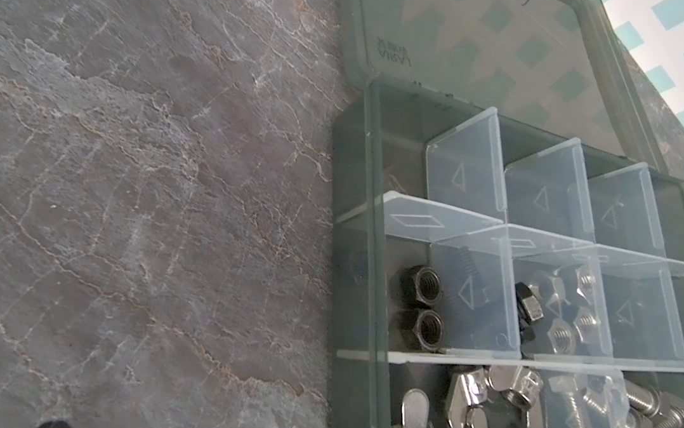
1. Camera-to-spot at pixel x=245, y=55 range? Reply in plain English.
The camera is 240 millimeters from the spot at pixel x=245, y=55.
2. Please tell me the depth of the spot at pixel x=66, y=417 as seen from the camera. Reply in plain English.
It's about 157 millimeters away.
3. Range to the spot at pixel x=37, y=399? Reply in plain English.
Roughly 153 millimeters from the viewpoint.
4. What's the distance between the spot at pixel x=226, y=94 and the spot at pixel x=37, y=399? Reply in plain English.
That's roughly 160 millimeters.
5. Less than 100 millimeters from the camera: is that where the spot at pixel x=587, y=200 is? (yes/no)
No.
